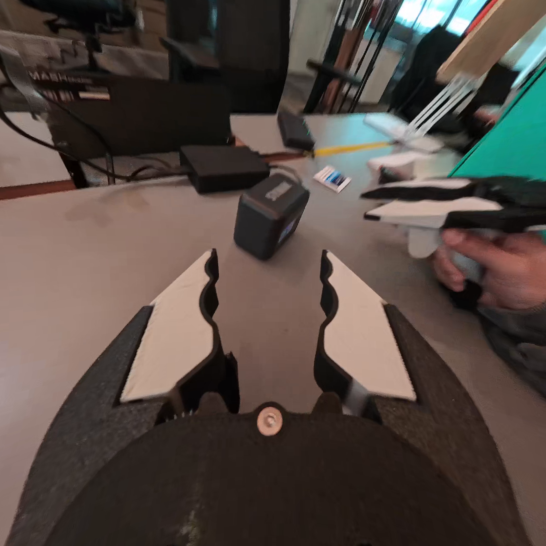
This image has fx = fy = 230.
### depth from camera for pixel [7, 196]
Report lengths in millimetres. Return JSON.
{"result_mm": 218}

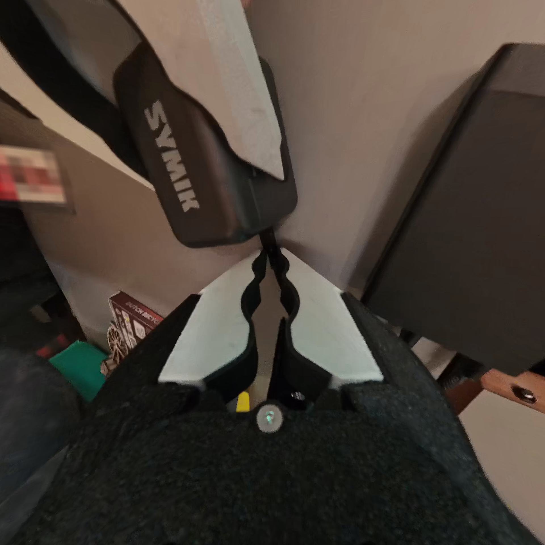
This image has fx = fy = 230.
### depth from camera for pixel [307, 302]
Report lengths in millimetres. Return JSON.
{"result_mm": 90}

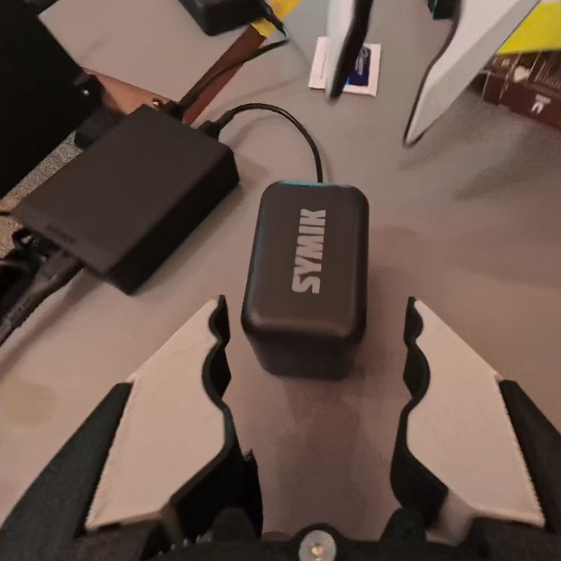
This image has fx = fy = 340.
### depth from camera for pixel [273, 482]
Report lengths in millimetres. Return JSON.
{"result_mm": 145}

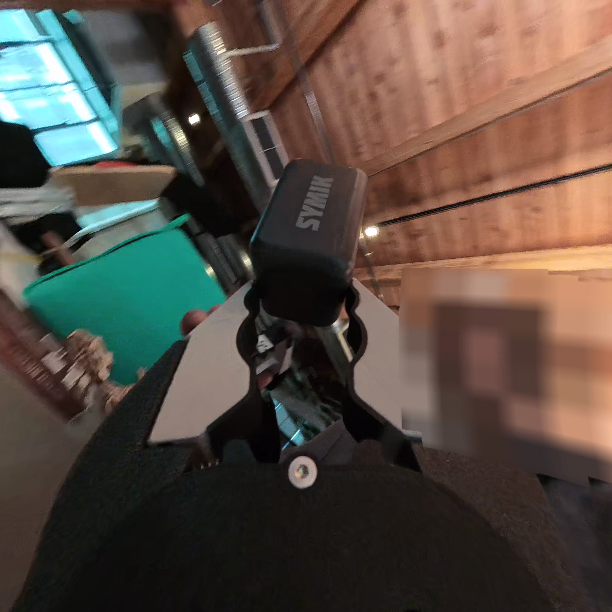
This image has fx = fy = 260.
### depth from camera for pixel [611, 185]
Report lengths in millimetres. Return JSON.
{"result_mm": 1716}

